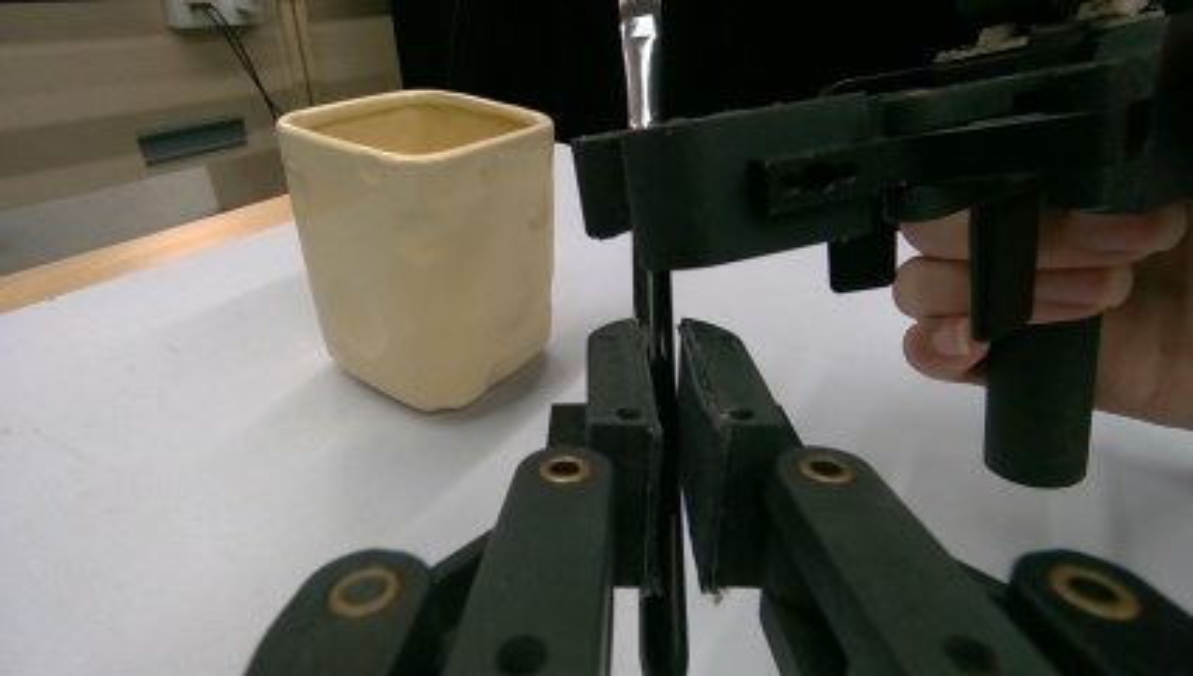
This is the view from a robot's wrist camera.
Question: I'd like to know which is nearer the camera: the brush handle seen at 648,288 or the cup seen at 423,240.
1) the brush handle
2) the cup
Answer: 1

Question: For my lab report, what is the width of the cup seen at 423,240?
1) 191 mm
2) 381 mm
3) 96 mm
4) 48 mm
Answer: 3

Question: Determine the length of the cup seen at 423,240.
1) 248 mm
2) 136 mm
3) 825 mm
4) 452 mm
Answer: 2

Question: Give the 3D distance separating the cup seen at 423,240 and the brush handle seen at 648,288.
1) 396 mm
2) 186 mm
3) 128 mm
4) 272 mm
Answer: 3

